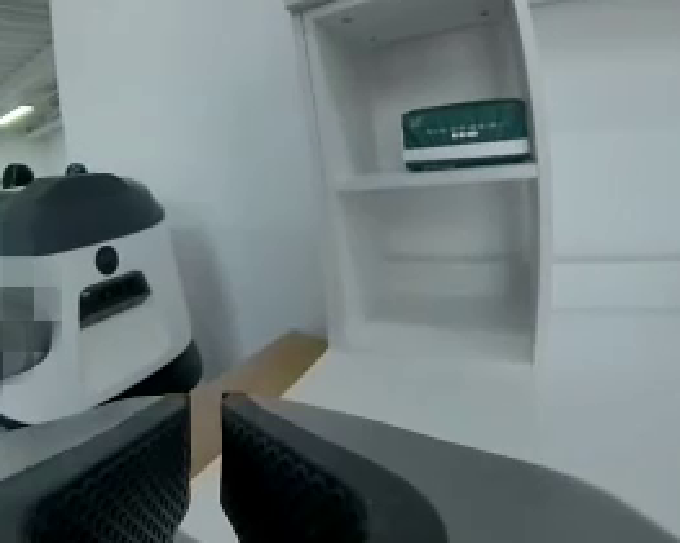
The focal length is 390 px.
Is the spot at (45, 29) at a shallower depth than the pack at pixel (469, 135)?
A: Yes
B: No
B

Depth to the spot at (104, 117), please.
A: 103.5 cm
B: 187.4 cm
C: 57.1 cm
D: 31.5 cm
A

Find the distance between the spot at (53, 205) and the camera.
A: 52.9 cm
B: 27.5 cm
A

Of the spot at (396, 200) and the spot at (195, 153), which has the smaller depth?
A: the spot at (396, 200)
B: the spot at (195, 153)
A

